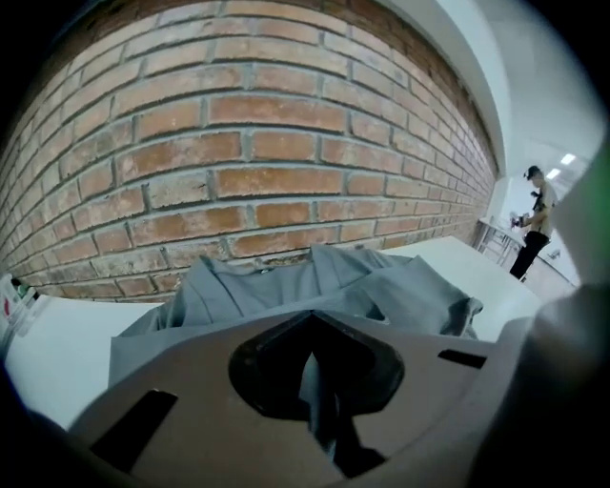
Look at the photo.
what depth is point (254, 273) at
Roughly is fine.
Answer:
That's 23cm.
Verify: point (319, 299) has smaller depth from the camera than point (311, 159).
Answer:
Yes
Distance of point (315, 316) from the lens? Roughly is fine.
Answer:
10cm or so.
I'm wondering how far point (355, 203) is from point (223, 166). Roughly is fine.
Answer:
Estimated: 27cm.
